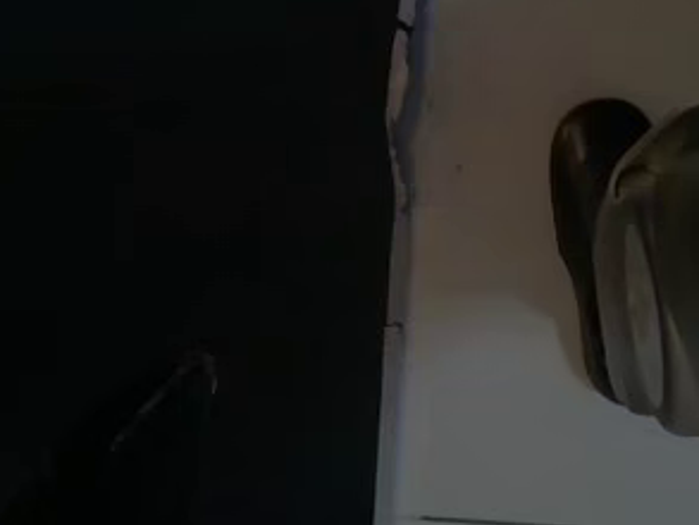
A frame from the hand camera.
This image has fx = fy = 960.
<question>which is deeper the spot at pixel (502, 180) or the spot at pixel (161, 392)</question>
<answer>The spot at pixel (502, 180).</answer>
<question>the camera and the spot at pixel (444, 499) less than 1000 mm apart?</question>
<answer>Yes.</answer>
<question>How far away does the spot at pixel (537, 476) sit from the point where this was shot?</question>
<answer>585 mm.</answer>
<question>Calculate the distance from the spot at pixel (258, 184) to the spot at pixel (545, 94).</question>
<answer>173 mm.</answer>
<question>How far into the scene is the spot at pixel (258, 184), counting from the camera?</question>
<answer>554 mm.</answer>
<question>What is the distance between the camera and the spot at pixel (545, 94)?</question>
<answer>551 mm.</answer>
